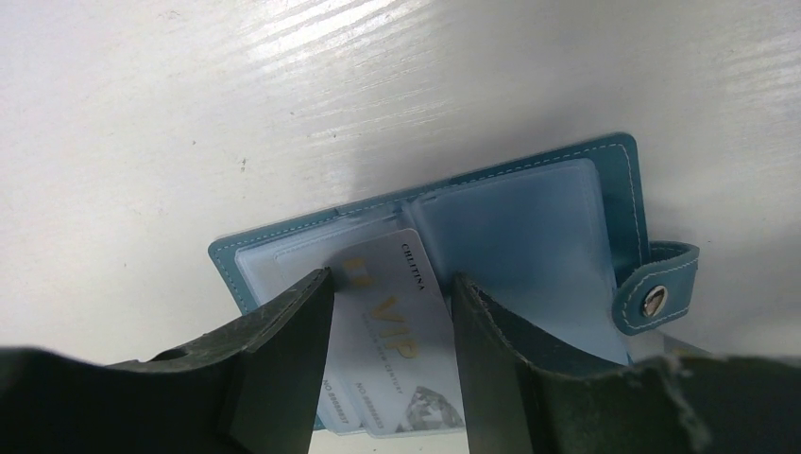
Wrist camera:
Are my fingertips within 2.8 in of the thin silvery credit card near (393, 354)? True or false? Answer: true
